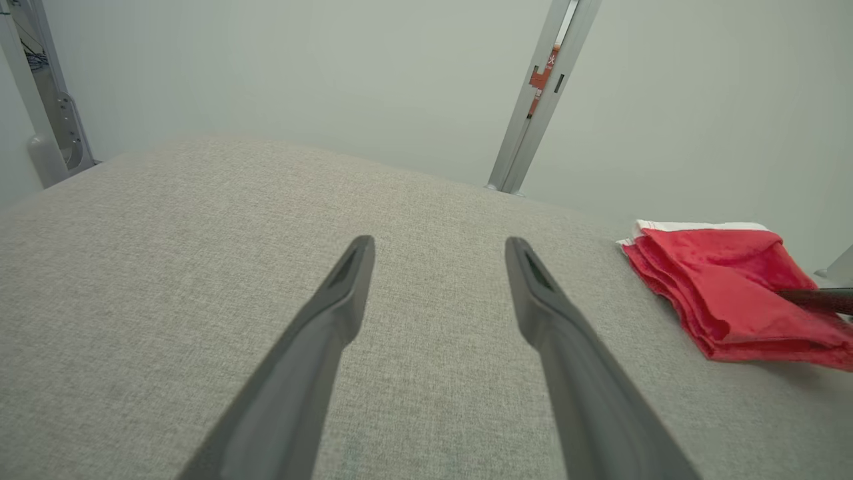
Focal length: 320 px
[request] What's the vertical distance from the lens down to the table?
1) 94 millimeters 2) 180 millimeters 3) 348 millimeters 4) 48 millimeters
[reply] 2) 180 millimeters
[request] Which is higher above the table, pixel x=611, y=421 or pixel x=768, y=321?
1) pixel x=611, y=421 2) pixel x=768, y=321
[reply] 1) pixel x=611, y=421
